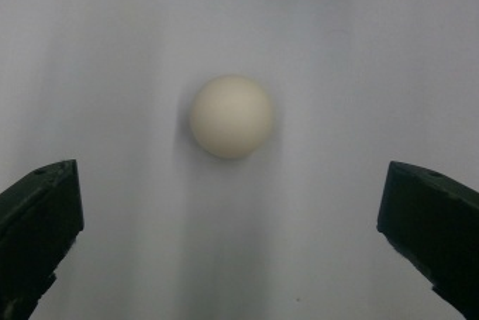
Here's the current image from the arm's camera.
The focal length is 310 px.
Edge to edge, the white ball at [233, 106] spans 1.5 in.
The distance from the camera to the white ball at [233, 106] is 5.3 in.
